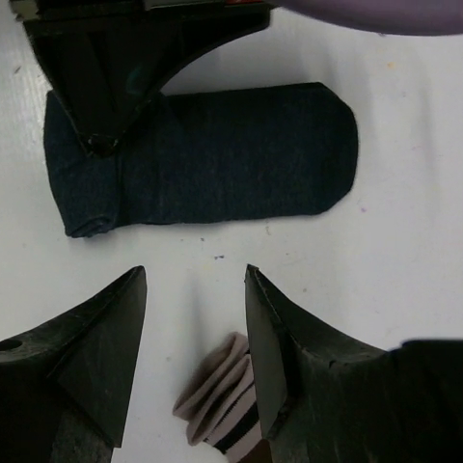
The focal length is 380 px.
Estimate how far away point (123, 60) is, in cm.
17.1
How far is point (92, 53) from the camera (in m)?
0.166
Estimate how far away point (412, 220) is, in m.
0.263
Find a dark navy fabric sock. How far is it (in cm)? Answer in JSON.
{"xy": [258, 153], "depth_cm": 23.6}
